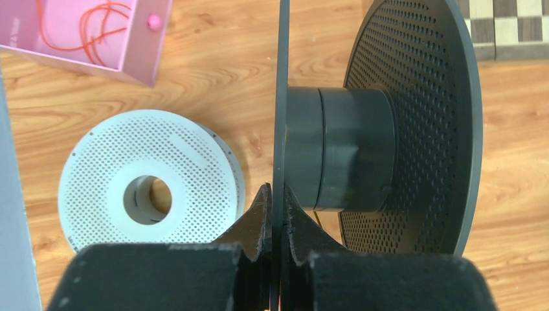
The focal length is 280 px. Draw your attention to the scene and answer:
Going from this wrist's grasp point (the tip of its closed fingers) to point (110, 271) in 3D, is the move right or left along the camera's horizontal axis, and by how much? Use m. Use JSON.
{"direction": "left", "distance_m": 0.018}

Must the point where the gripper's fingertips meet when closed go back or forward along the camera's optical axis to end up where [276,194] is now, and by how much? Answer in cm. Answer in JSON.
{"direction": "back", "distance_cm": 5.3}

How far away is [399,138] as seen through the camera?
137 mm

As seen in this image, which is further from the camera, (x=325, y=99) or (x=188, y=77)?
(x=188, y=77)

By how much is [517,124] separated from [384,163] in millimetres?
344

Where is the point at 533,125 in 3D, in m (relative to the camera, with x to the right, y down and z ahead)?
(0.333, -0.043, 0.363)

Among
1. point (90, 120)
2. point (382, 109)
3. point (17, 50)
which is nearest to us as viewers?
point (382, 109)

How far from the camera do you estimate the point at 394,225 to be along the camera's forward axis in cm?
13.6

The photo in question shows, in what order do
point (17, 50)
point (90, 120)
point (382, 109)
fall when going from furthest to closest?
point (90, 120)
point (17, 50)
point (382, 109)

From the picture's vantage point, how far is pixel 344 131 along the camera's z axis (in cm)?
14.4

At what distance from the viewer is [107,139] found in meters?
0.30

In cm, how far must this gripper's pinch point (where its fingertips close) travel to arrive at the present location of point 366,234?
6.4

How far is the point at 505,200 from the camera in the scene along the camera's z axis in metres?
0.36

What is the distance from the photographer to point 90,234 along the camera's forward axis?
305 millimetres

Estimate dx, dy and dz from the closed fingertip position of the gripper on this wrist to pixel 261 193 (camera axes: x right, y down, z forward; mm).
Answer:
(-7, -1, -22)

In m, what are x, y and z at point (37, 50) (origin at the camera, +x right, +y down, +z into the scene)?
(-0.322, -0.144, 0.369)

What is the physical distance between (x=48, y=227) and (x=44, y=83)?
0.20 metres

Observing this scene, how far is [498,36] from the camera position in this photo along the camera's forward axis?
1.111ft

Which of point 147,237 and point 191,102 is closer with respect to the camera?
point 147,237

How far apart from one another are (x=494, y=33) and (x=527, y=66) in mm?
73

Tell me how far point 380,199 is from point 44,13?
0.48 metres

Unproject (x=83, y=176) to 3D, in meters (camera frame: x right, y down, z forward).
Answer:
(-0.216, 0.020, 0.305)

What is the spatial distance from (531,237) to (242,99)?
42.0 centimetres

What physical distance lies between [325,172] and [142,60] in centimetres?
29.5

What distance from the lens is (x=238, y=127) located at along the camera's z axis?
1.213 feet

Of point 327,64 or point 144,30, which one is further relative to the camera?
point 327,64

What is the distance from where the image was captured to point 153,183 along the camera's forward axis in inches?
14.51
